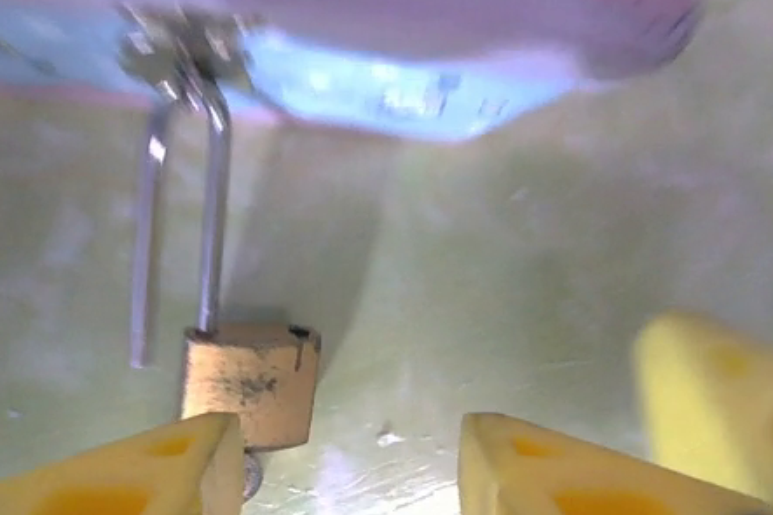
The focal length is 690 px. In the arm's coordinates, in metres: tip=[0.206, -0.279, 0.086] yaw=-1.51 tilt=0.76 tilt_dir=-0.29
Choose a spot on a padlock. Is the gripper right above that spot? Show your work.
Padlock: pixel (255, 372)
Where the gripper would land: (268, 375)
Error right in the picture: about -0.003 m
Error up in the picture: about 0.001 m
Picture right, in the arm's axes = (cos(yaw), sin(yaw)) = (cos(-1.51), sin(-1.51)) = (0.061, -0.998)
Picture up, in the arm's axes = (-sin(yaw), cos(yaw)) = (0.998, 0.061)
Move = error right * picture right + error up * picture up = -0.003 * (0.061, -0.998) + 0.001 * (0.998, 0.061) = (0.001, 0.003) m
Target = tip + move = (0.206, -0.279) + (0.001, 0.003) = (0.207, -0.276) m
Length of the move = sqrt(0.001^2 + 0.003^2) = 0.003 m
Lined up (within 0.02 m)? 0.003 < 0.02, so yes
